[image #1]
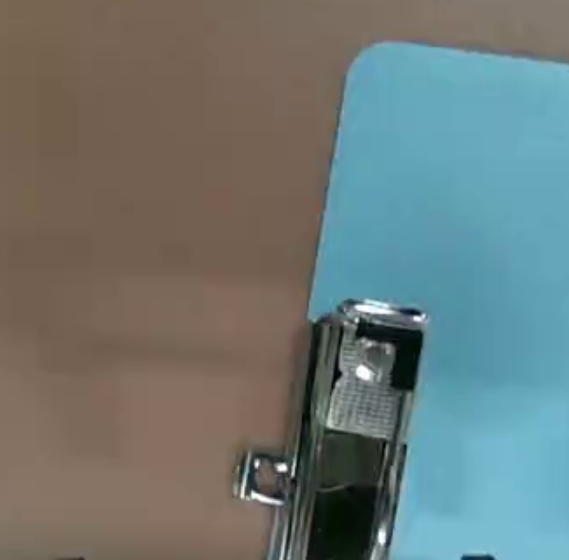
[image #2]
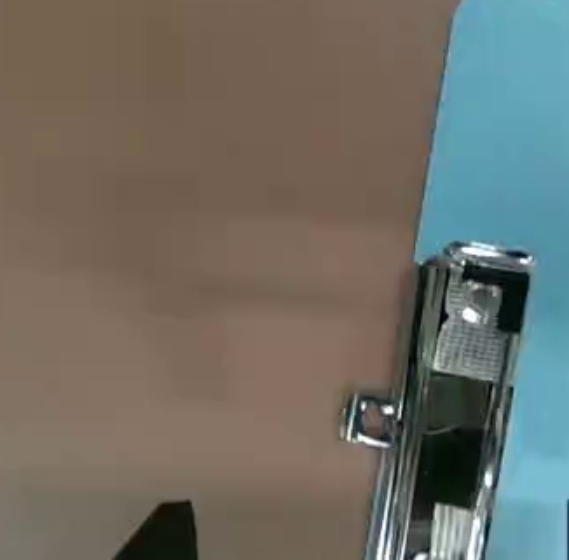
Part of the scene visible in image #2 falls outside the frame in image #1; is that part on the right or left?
Left.

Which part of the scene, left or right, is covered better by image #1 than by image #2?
Right.

